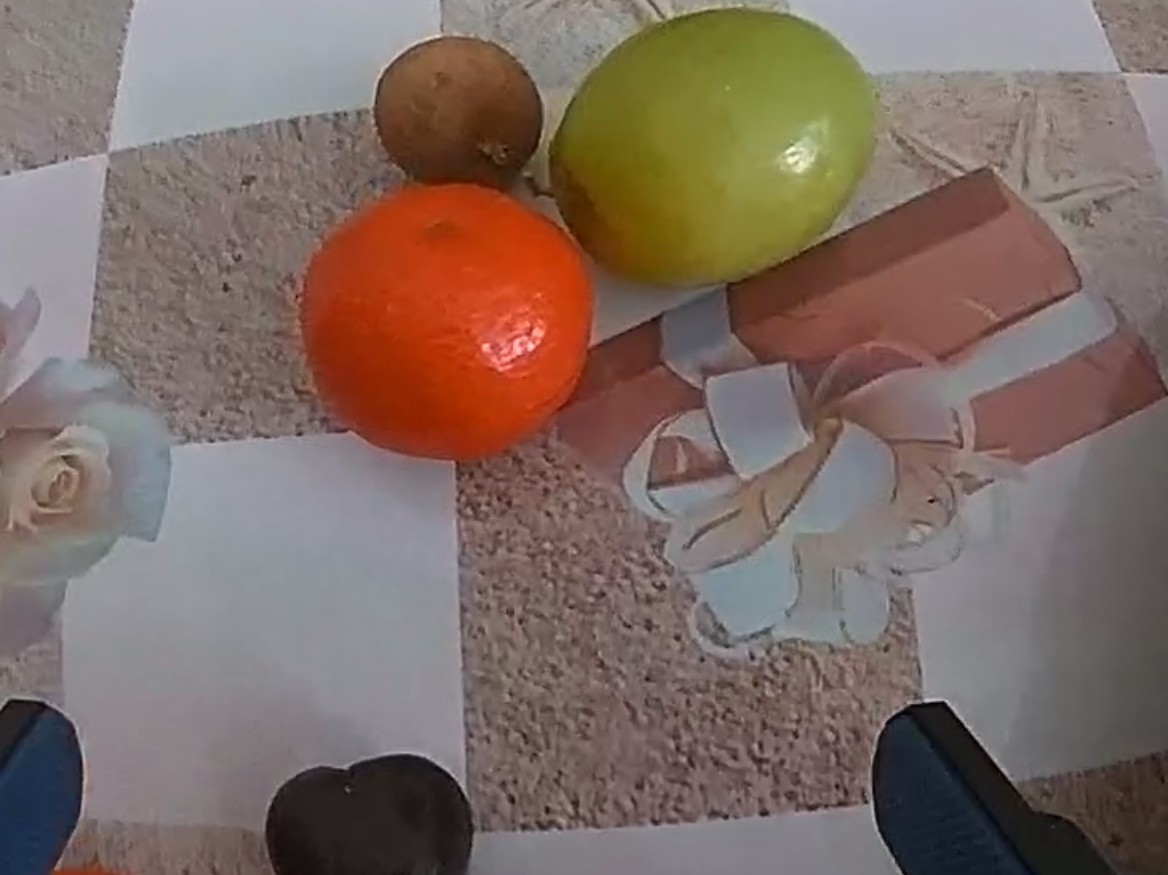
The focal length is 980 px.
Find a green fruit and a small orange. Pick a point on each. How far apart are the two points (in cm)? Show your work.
Green fruit: at (710, 147), depth ≈ 12.1 cm
Small orange: at (443, 313), depth ≈ 12.1 cm
Gap in the image plane ≈ 4.1 cm
Depth gap = 12.1 - 12.1 = 0.0 cm
Straight-line distance = sqrt(gap in the image plane^2 + depth gap^2) = sqrt(4.1^2 + 0.0^2) = 4.1 cm
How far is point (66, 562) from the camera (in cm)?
15.1
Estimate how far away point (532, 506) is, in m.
0.143
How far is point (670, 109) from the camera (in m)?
0.122
